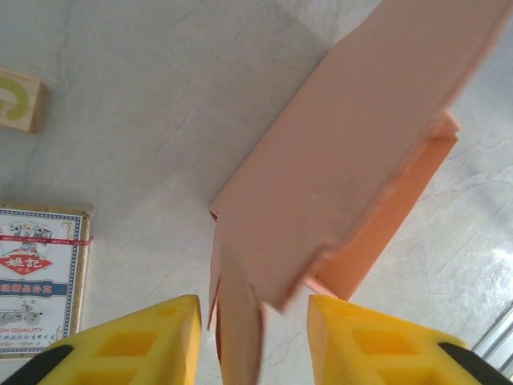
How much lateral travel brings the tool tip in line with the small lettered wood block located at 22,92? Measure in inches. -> Maybe 4.9 inches left.
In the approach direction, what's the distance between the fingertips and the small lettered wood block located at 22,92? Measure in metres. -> Approximately 0.106 metres.
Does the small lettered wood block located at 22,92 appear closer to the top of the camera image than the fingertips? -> Yes.
